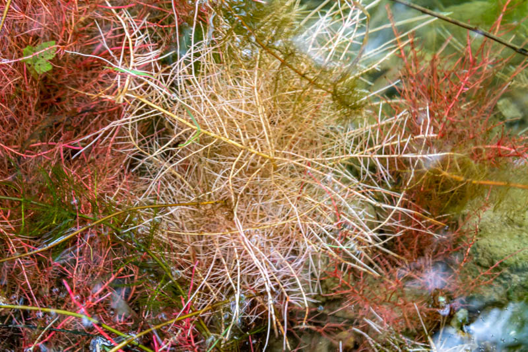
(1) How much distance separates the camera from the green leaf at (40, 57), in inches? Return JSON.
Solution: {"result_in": 15.4}
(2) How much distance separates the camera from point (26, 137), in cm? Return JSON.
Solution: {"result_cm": 39.5}
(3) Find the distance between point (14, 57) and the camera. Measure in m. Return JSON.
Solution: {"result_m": 0.392}
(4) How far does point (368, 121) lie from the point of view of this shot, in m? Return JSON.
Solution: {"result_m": 0.410}
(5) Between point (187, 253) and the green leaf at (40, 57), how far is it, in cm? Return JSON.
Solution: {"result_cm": 19.4}
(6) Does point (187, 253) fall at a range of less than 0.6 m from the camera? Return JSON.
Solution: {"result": true}
